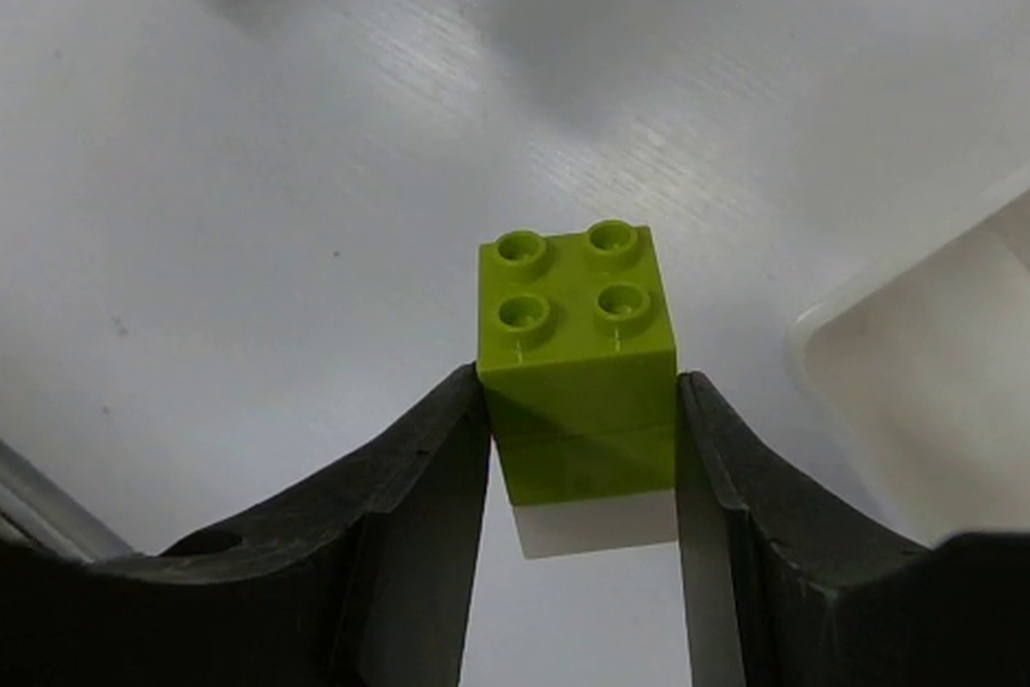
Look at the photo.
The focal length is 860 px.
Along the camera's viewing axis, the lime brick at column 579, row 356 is 13.5 cm out.
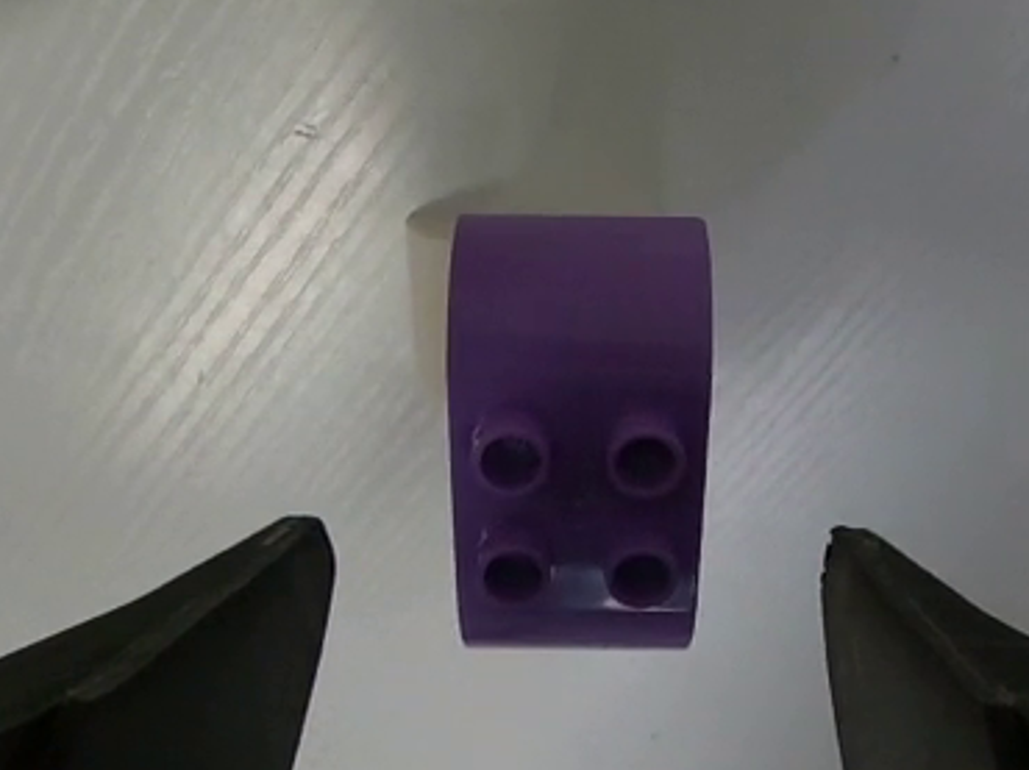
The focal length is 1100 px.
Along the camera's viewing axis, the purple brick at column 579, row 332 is 12.9 cm out.
